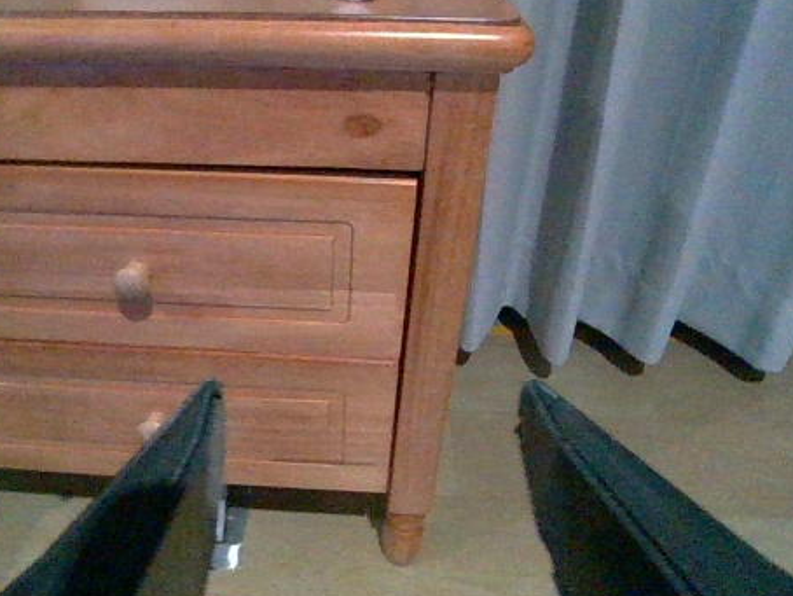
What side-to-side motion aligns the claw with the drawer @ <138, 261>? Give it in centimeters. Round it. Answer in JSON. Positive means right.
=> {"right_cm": -13}
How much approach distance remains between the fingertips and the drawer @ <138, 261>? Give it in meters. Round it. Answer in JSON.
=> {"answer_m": 0.34}
